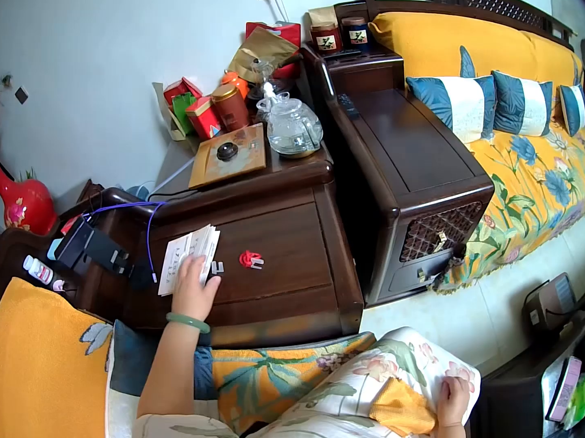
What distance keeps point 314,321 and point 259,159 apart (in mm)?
453

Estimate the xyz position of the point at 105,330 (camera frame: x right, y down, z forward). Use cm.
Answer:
(-42.3, 26.2, 41.3)

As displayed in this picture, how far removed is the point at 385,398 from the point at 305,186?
49.4 centimetres

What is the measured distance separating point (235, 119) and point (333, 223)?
0.559m

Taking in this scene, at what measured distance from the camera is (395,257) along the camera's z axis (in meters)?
0.607

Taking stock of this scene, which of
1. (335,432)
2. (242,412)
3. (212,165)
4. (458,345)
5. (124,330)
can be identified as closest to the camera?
(335,432)

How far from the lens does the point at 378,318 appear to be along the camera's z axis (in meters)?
0.908

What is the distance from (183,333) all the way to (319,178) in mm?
425

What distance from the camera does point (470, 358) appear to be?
78.2 centimetres

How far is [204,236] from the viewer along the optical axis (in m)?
0.503

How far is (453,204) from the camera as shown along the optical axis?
18.30 inches

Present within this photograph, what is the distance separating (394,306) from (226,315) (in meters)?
0.725

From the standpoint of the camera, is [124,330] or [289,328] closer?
[124,330]

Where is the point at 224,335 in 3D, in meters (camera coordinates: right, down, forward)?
(-0.183, 0.326, 0.622)

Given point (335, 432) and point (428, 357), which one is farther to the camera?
point (428, 357)

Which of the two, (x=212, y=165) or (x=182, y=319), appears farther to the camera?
(x=212, y=165)

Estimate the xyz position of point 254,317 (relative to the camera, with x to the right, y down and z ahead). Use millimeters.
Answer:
(-69, 185, 441)

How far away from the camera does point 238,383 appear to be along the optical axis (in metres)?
0.536

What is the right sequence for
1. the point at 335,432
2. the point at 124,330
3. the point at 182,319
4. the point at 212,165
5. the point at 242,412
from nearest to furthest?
the point at 335,432 < the point at 182,319 < the point at 124,330 < the point at 242,412 < the point at 212,165

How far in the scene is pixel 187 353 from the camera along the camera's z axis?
1.028 ft

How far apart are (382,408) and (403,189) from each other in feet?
1.530

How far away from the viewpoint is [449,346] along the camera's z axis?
81.5 cm

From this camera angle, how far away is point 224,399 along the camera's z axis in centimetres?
51.5
